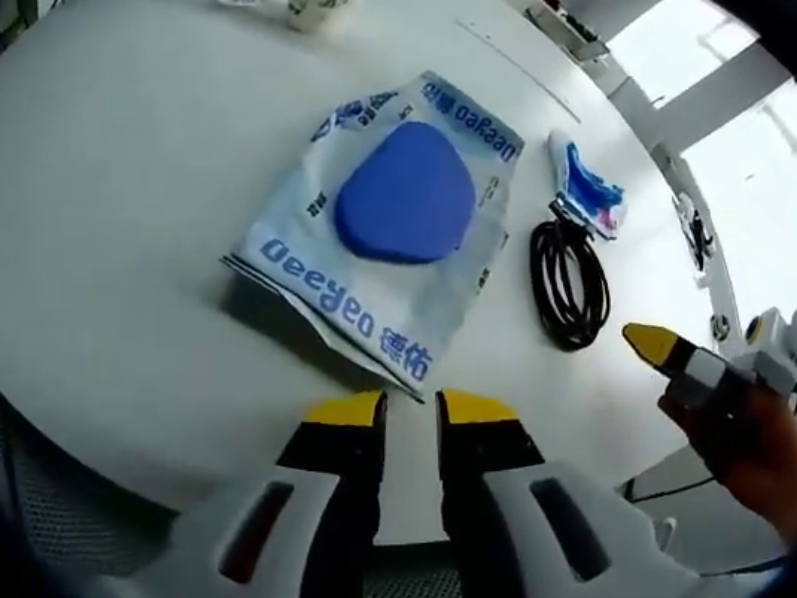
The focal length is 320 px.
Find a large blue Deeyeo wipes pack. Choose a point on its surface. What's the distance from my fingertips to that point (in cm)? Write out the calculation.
Where the fingertips would meet: pixel (405, 375), depth ≈ 12.4 cm
Large blue Deeyeo wipes pack: pixel (391, 315), depth ≈ 14.3 cm
Forward = object depth − fingertip depth = 14.3 − 12.4 = 1.9 cm
Right of the fingertips ≈ -0.7 cm
Down from the fingertips ≈ -2.2 cm
Straight-line distance = √(forward² + right² + down²) = √(1.9² + (-0.7)² + (-2.2)²) = 3.0 cm
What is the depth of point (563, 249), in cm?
23.7
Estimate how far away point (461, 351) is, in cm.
16.6
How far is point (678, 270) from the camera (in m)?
0.60
